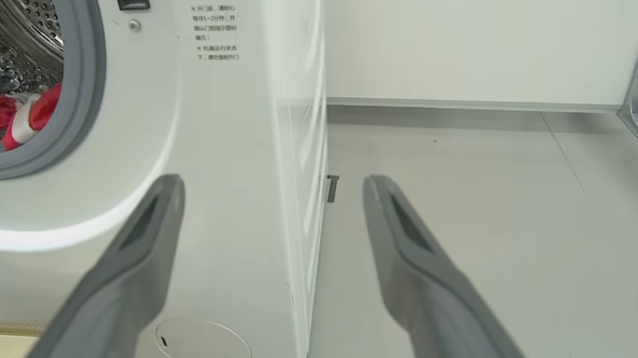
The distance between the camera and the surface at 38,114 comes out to 37.9 cm.
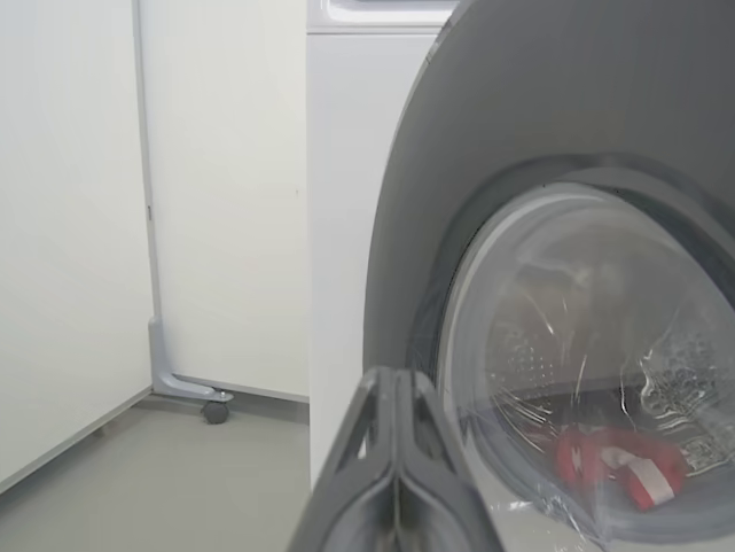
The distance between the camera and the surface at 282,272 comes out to 109.1 cm.
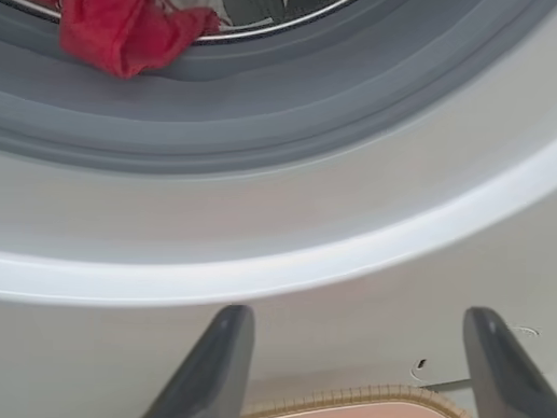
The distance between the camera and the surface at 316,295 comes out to 27.6 cm.
